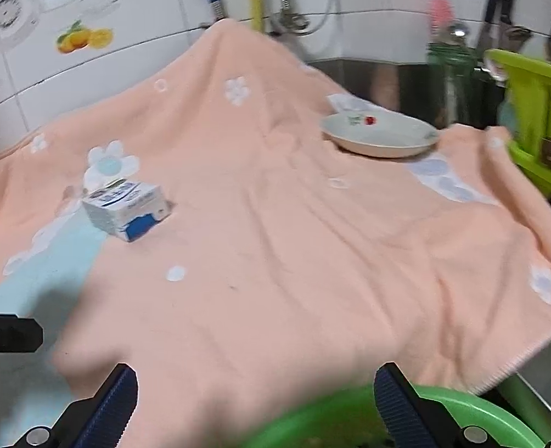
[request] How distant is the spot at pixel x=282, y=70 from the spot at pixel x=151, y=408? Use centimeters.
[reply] around 51.2 centimetres
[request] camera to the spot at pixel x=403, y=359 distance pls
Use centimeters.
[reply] around 21.1 centimetres
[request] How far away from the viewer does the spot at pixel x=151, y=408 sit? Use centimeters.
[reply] around 18.0 centimetres
